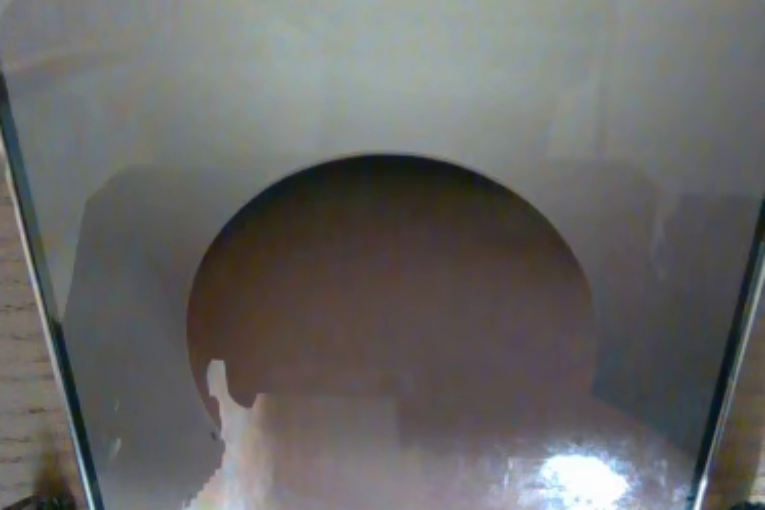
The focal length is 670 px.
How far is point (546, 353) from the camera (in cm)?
8.0
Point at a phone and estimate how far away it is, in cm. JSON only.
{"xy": [400, 156], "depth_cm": 6.9}
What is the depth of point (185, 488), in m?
0.088
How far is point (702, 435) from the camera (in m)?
0.087
